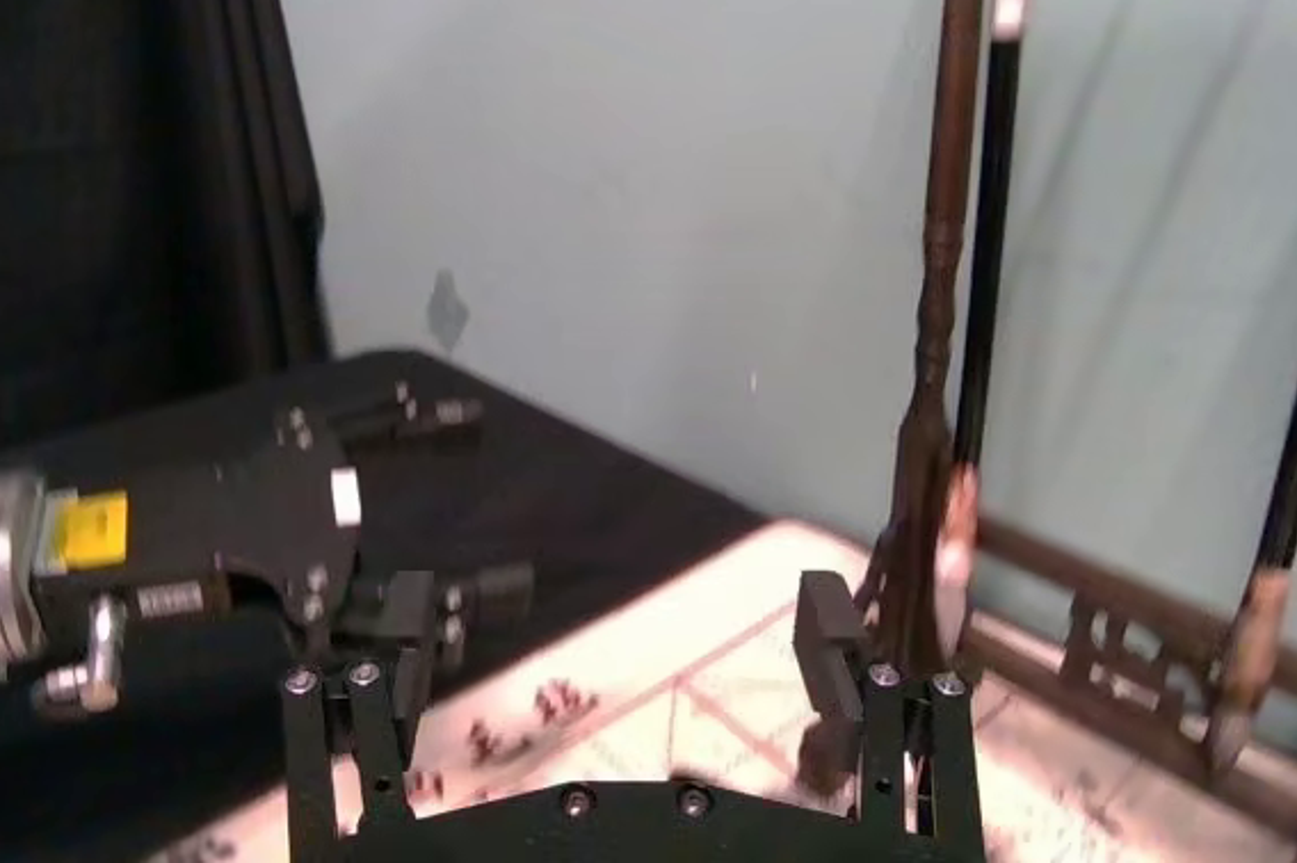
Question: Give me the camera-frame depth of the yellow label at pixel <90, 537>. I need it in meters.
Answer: It's about 0.272 meters away.

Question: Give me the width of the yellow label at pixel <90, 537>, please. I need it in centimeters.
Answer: Something like 2.1 centimeters.

